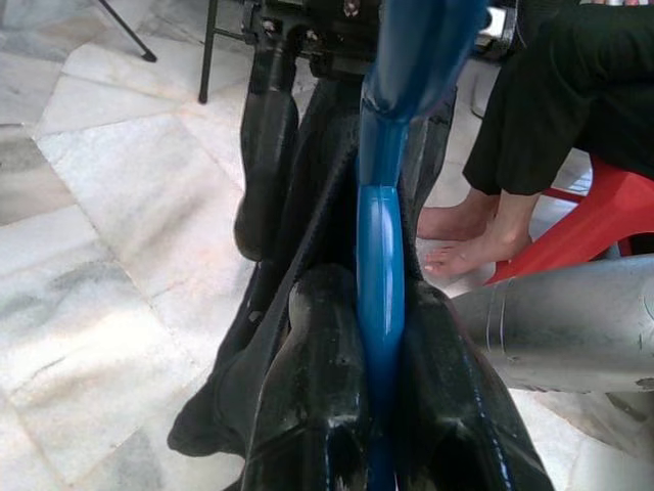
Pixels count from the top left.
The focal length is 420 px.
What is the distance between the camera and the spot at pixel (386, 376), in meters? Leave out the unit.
0.069
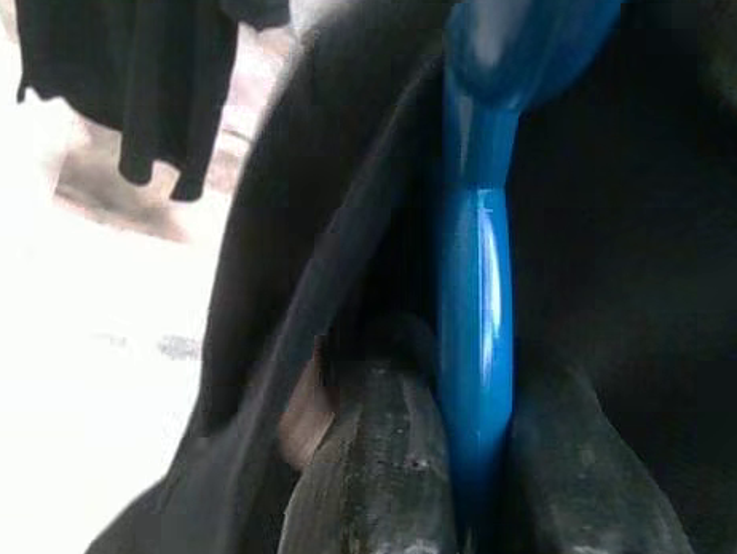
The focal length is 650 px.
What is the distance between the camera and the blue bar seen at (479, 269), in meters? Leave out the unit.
0.071
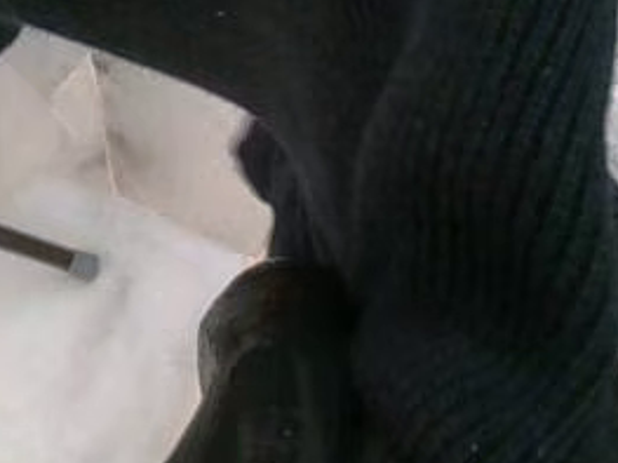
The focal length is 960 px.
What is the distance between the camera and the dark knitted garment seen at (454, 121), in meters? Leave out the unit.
0.058
